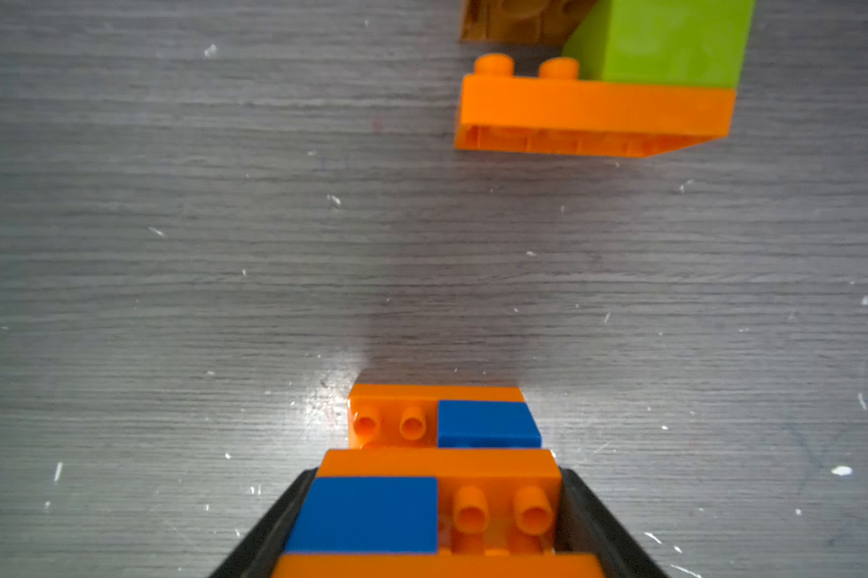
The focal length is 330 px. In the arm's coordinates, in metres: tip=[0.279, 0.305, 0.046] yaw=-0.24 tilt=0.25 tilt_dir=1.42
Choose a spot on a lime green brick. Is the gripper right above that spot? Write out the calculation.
Lime green brick: at (663, 41)
Going straight down, the gripper lands at: (448, 484)
Error right in the picture ~ 0.047 m
Error up in the picture ~ 0.106 m
Picture right, in the arm's axes = (cos(yaw), sin(yaw)) = (cos(-0.24), sin(-0.24)) = (0.971, -0.238)
Picture up, in the arm's axes = (-sin(yaw), cos(yaw)) = (0.238, 0.971)
Move = error right * picture right + error up * picture up = 0.047 * (0.971, -0.238) + 0.106 * (0.238, 0.971) = (0.071, 0.092) m
New position = tip + move = (0.279, 0.305) + (0.071, 0.092) = (0.350, 0.397) m
Length of the move = sqrt(0.071**2 + 0.092**2) = 0.116 m
Lined up (within 0.02 m)? 0.116 >= 0.02, so no
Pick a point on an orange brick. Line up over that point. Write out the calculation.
Orange brick: at (591, 107)
Going straight down, the gripper lands at: (448, 484)
Error right in the picture ~ 0.033 m
Error up in the picture ~ 0.093 m
Picture right, in the arm's axes = (cos(yaw), sin(yaw)) = (cos(-0.24), sin(-0.24)) = (0.971, -0.238)
Picture up, in the arm's axes = (-sin(yaw), cos(yaw)) = (0.238, 0.971)
Move = error right * picture right + error up * picture up = 0.033 * (0.971, -0.238) + 0.093 * (0.238, 0.971) = (0.054, 0.082) m
New position = tip + move = (0.279, 0.305) + (0.054, 0.082) = (0.333, 0.387) m
Length of the move = sqrt(0.054**2 + 0.082**2) = 0.098 m
Lined up before the move (within 0.02 m)? 0.098 >= 0.02, so no
